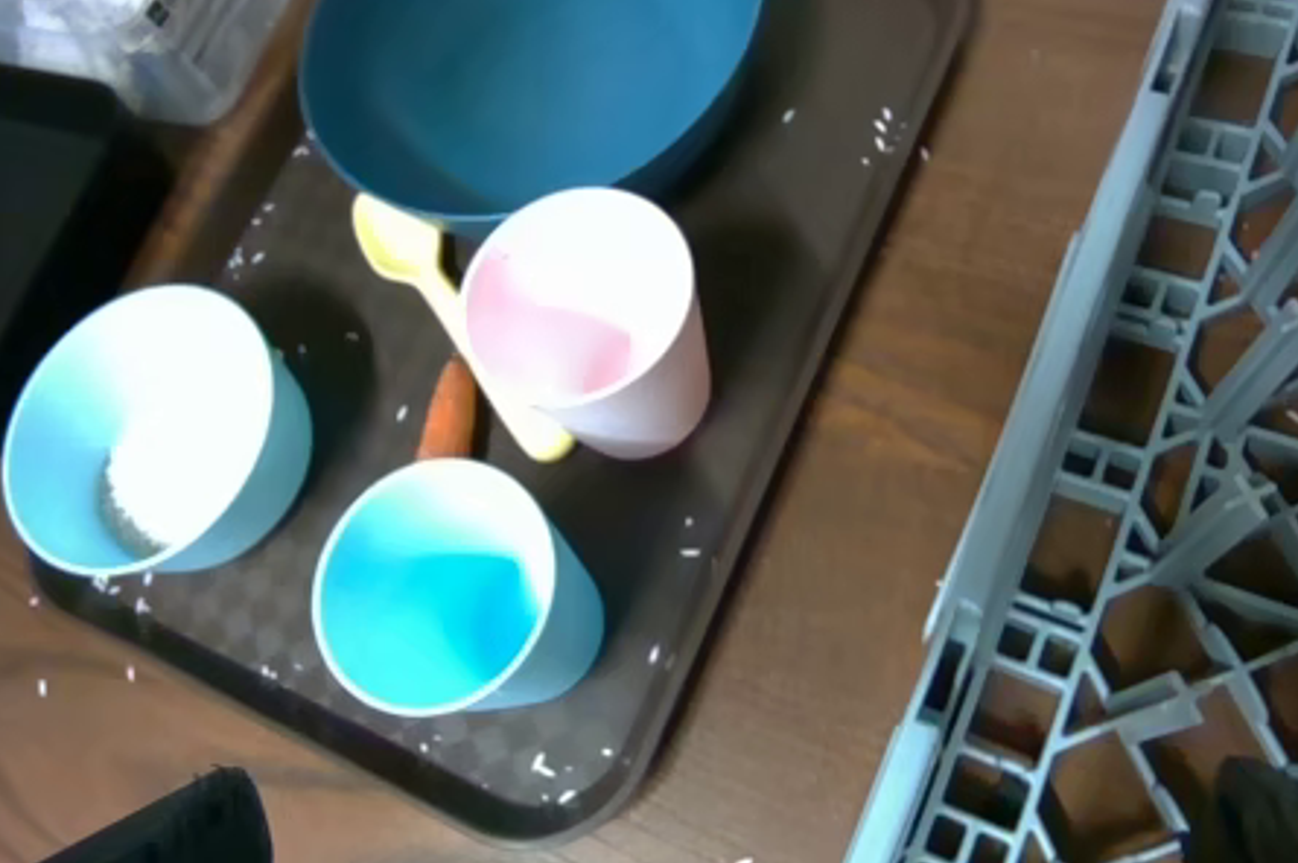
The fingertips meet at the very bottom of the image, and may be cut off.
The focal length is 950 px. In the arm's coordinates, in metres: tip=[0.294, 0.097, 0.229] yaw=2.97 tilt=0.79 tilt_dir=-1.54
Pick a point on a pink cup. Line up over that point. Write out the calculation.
Pink cup: pixel (584, 319)
Spot straight below the gripper: (858, 837)
Error right in the picture ≈ -0.089 m
Error up in the picture ≈ 0.178 m
Picture right, in the arm's axes = (cos(yaw), sin(yaw)) = (cos(2.97), sin(2.97)) = (-0.985, 0.171)
Picture up, in the arm's axes = (-sin(yaw), cos(yaw)) = (-0.171, -0.985)
Move = error right × picture right + error up × picture up = -0.089 × (-0.985, 0.171) + 0.178 × (-0.171, -0.985) = (0.057, -0.191) m
Target = tip + move = (0.294, 0.097) + (0.057, -0.191) = (0.351, -0.094) m
Distance to move = √(0.057² + (-0.191)²) = 0.199 m
Lined up to begin with (within 0.02 m)? 0.199 ≥ 0.02, so no
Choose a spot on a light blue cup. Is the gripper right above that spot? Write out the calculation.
Light blue cup: pixel (462, 619)
Spot straight below the gripper: (858, 837)
Error right in the picture ≈ -0.137 m
Error up in the picture ≈ 0.074 m
Picture right, in the arm's axes = (cos(yaw), sin(yaw)) = (cos(2.97), sin(2.97)) = (-0.985, 0.171)
Picture up, in the arm's axes = (-sin(yaw), cos(yaw)) = (-0.171, -0.985)
Move = error right × picture right + error up × picture up = -0.137 × (-0.985, 0.171) + 0.074 × (-0.171, -0.985) = (0.122, -0.096) m
Target = tip + move = (0.294, 0.097) + (0.122, -0.096) = (0.416, 0.001) m
Distance to move = √(0.122² + (-0.096)²) = 0.155 m
Lined up (within 0.02 m)? 0.155 ≥ 0.02, so no
